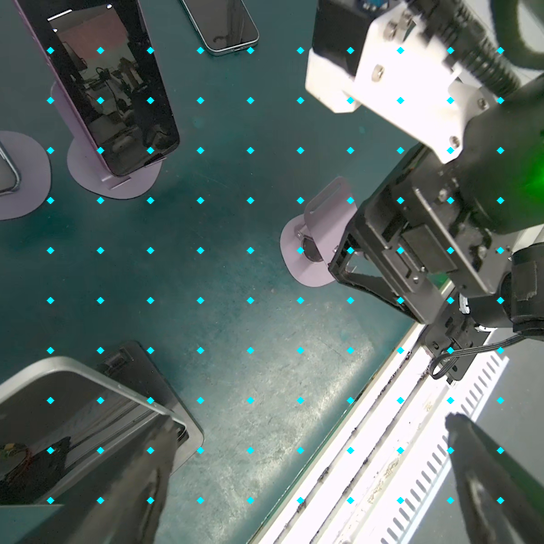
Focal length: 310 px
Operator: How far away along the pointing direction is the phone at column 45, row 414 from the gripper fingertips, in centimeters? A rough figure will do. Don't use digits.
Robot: Three centimetres
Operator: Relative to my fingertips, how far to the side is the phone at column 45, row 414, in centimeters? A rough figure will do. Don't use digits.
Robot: Left by twelve centimetres
